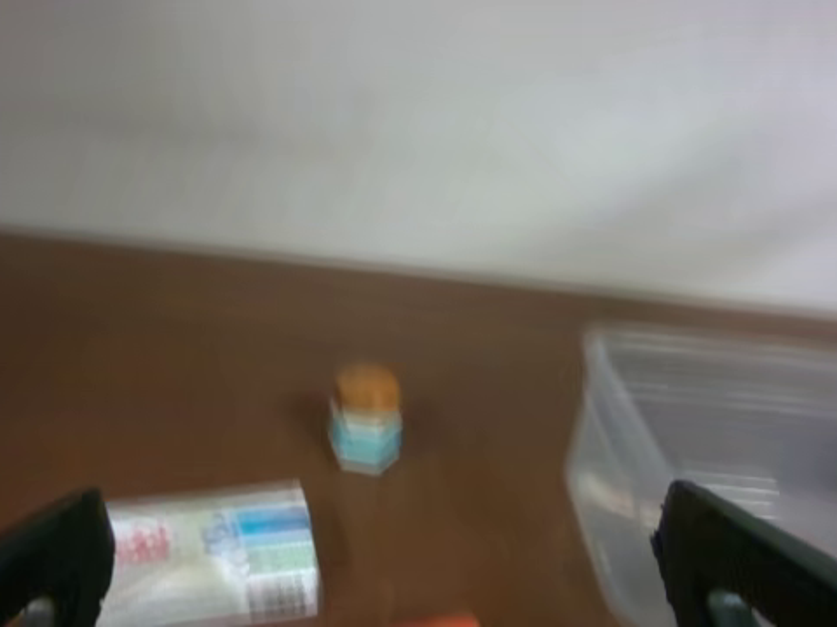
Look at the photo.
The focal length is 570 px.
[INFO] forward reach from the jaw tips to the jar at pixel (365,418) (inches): 8.1
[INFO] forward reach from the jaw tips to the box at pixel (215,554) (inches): 4.6
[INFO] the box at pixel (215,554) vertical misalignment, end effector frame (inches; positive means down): 5.7
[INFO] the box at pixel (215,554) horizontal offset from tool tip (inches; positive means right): -3.2
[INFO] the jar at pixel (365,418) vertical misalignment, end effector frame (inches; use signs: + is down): 5.2
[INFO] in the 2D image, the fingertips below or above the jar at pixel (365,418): below
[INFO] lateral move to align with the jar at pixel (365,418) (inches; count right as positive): -0.6
